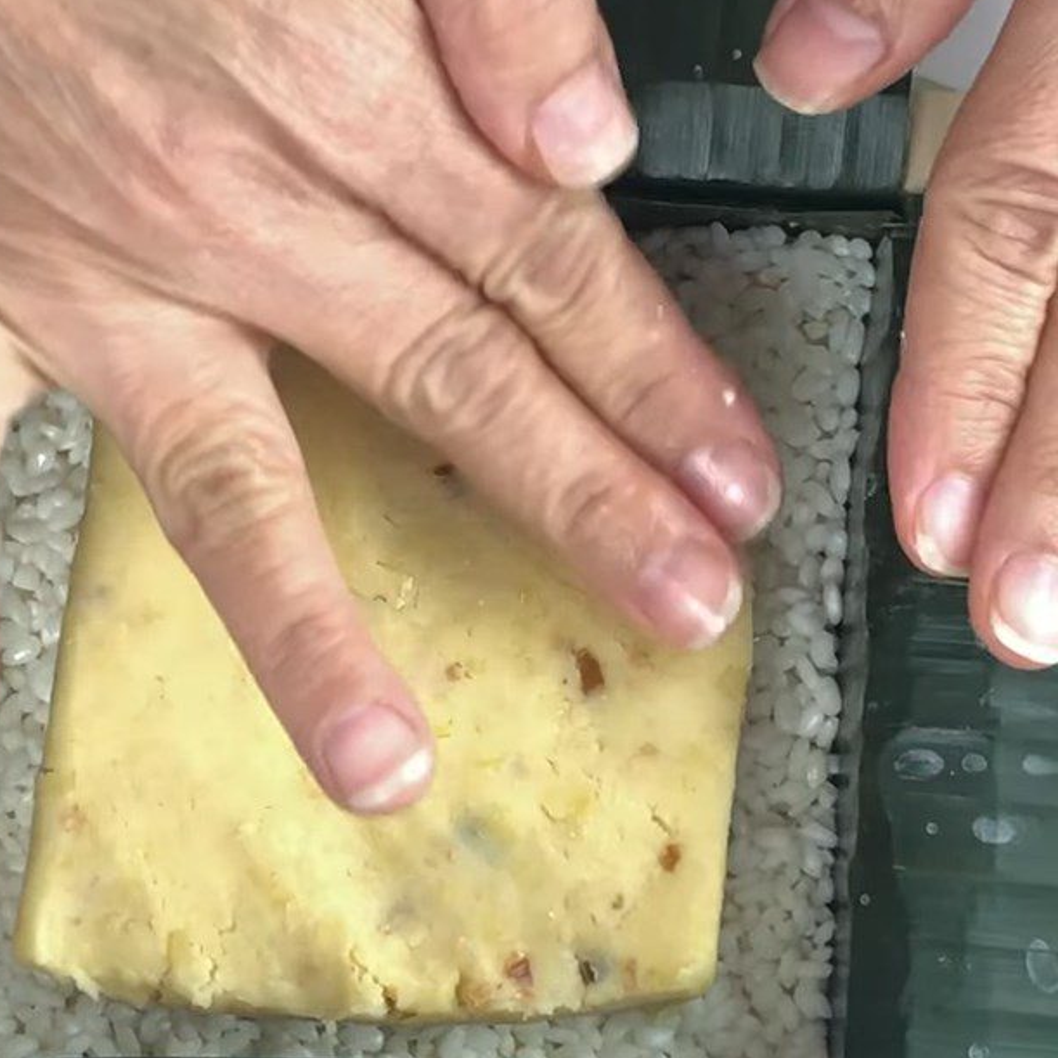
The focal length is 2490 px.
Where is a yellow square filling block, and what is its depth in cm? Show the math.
Location: (432, 880)
Opposite edges: (47, 740), (728, 807)
Span in the image = √((728 − 47)² + (807 − 740)²) = 684 px
Actual span ≈ 8.8 cm
Depth = focal length × actual span ÷ span in the image = 2490 × 8.8 ÷ 684 = 32.0 cm
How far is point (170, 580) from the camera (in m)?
0.327
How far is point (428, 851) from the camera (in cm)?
31.9
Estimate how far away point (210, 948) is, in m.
0.321
